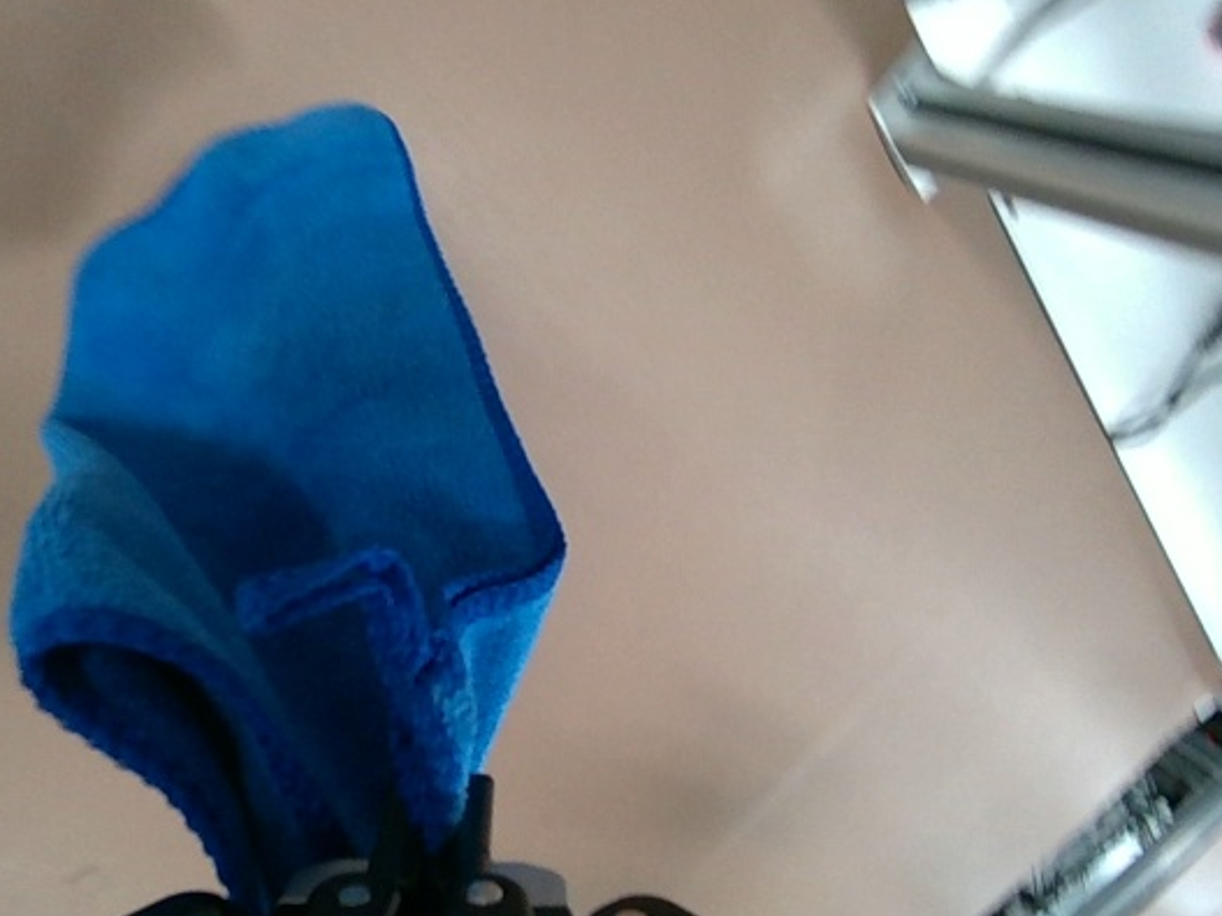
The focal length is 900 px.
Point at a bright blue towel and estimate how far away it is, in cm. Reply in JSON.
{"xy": [235, 594], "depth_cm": 14.8}
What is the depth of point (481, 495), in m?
0.165
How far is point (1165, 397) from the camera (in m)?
0.766
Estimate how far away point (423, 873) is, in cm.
13.1
